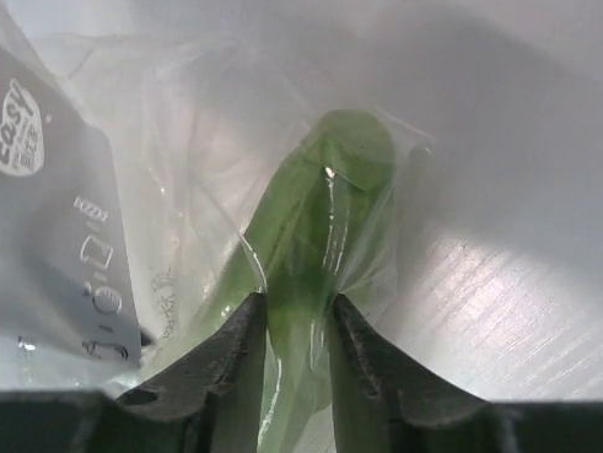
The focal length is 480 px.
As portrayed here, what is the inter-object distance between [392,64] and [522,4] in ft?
0.130

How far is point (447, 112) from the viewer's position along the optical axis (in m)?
0.145

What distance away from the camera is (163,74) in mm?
219

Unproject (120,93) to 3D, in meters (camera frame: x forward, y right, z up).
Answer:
(0.235, -0.088, 0.064)

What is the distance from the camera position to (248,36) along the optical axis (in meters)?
0.183

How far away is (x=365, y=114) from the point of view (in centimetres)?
16.2

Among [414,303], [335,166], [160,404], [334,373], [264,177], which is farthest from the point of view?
[264,177]

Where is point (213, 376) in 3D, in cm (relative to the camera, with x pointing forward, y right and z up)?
(8.3, -1.6, -2.6)

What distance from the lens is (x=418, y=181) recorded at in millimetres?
159

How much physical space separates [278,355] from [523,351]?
0.080 meters

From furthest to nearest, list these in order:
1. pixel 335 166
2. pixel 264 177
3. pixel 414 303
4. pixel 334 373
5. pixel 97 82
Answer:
pixel 97 82
pixel 264 177
pixel 414 303
pixel 335 166
pixel 334 373

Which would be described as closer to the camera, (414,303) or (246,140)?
(414,303)

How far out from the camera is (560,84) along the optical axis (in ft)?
0.408

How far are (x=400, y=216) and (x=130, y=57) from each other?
15.2 centimetres

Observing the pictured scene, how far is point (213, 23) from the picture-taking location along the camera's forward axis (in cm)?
19.2

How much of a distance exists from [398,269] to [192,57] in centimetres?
12.3

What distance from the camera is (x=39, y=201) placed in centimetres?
16.4

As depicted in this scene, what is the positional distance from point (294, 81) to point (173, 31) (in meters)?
0.068

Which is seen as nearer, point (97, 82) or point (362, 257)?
point (362, 257)

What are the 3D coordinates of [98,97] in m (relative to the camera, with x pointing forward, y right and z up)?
(0.243, -0.102, 0.065)

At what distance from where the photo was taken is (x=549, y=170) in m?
0.133

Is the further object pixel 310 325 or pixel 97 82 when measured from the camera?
pixel 97 82
